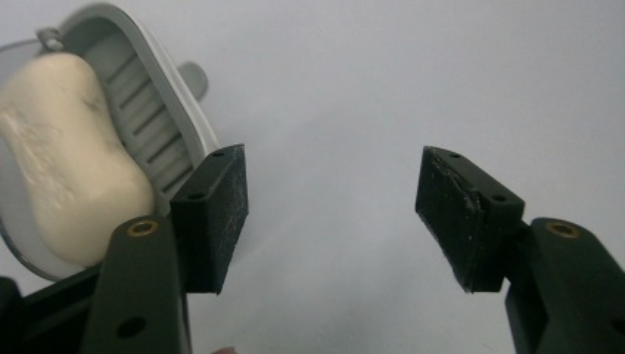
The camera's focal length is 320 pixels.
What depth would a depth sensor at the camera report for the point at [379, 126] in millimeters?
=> 205 mm.
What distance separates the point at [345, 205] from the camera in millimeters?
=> 187 mm.
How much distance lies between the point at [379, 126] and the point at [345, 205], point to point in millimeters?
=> 57 mm.
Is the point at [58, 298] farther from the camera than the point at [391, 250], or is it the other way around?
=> The point at [391, 250].
